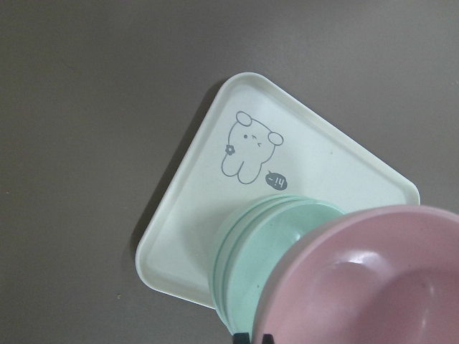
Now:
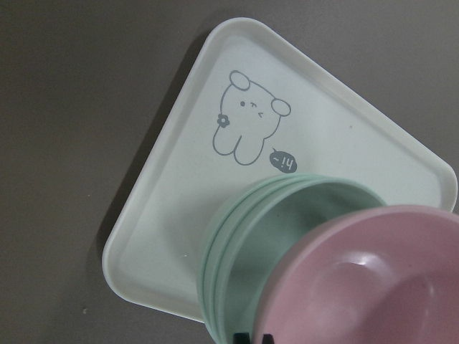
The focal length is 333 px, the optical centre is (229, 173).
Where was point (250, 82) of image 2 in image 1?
[252, 120]
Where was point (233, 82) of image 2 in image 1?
[238, 120]
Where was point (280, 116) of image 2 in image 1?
[275, 145]
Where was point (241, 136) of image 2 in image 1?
[243, 161]
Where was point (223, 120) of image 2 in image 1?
[230, 149]
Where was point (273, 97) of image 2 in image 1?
[270, 131]
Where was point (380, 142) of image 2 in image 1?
[355, 165]
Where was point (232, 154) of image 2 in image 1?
[236, 175]
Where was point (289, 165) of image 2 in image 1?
[281, 183]
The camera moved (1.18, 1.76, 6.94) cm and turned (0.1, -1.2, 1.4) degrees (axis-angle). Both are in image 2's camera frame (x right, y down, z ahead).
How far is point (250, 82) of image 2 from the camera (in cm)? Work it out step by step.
In image 1: (252, 120)
Lens distortion: small
Corrected for the turn = (252, 120) rotated by (-0.1, 1.2, -1.4) degrees = (258, 120)
Disparity in y = 120 - 82 = 38 px
Pixels from centre = 120 - 173 = -53 px
Depth = (focal length · move down - pixels from centre · move ahead) / disparity = (333 · 1.76 - (-53) · 6.94) / 38 = (586.08 - (-367.82)) / 38 = 953.9 / 38 = 25.1 cm
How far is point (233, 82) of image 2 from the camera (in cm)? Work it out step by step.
In image 1: (238, 120)
Lens distortion: small
Corrected for the turn = (238, 120) rotated by (-0.1, 1.2, -1.4) degrees = (244, 120)
Disparity in y = 120 - 82 = 38 px
Pixels from centre = 120 - 173 = -53 px
Depth = (focal length · move down - pixels from centre · move ahead) / disparity = (333 · 1.76 - (-53) · 6.94) / 38 = (586.08 - (-367.82)) / 38 = 953.9 / 38 = 25.1 cm
